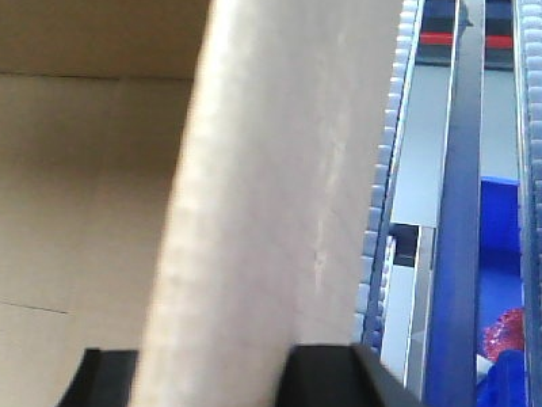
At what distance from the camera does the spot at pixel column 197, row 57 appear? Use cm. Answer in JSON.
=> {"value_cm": 33.4}
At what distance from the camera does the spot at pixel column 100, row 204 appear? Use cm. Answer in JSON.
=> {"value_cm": 34.9}
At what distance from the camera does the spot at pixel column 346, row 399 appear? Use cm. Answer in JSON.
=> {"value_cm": 9.5}
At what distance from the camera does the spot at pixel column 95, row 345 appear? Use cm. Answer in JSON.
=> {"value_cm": 32.6}
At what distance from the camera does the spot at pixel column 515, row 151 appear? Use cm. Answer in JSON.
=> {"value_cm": 75.3}
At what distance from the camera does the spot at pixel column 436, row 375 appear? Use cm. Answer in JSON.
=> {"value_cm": 49.4}
